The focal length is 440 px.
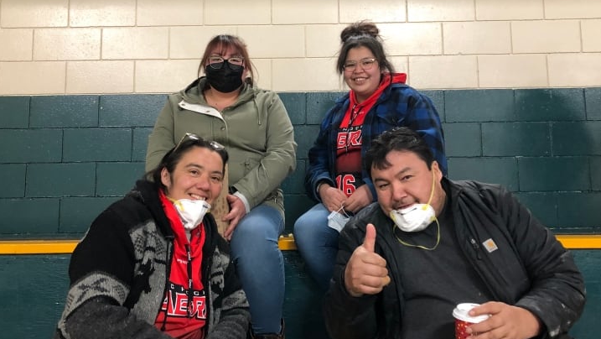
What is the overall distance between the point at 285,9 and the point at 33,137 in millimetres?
1803

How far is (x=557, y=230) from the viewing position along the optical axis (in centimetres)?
263

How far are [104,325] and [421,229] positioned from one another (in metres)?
0.89

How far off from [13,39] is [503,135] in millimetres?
3213

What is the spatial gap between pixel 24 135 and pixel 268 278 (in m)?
2.13

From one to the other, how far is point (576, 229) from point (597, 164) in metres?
0.43

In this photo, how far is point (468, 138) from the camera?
276 centimetres

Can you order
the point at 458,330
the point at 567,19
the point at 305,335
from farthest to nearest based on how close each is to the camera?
the point at 567,19 → the point at 305,335 → the point at 458,330

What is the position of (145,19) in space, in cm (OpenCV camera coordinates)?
(-102, -98, 291)

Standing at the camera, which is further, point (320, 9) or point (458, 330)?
point (320, 9)

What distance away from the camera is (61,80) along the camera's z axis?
2.89 m

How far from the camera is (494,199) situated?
135 cm

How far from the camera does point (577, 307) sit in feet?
3.84

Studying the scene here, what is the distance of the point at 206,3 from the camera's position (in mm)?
2904

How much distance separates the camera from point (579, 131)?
2.71 meters

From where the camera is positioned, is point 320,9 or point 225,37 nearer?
point 225,37

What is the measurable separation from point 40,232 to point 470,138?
8.99 ft

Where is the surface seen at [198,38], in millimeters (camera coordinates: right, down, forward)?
(-667, -856, 2894)

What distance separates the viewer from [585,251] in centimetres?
189

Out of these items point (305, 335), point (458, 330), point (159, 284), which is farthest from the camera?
point (305, 335)

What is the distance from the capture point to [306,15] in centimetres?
288

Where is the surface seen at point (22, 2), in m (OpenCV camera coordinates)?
(-1.83, -1.10, 2.94)

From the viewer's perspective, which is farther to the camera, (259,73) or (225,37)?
(259,73)
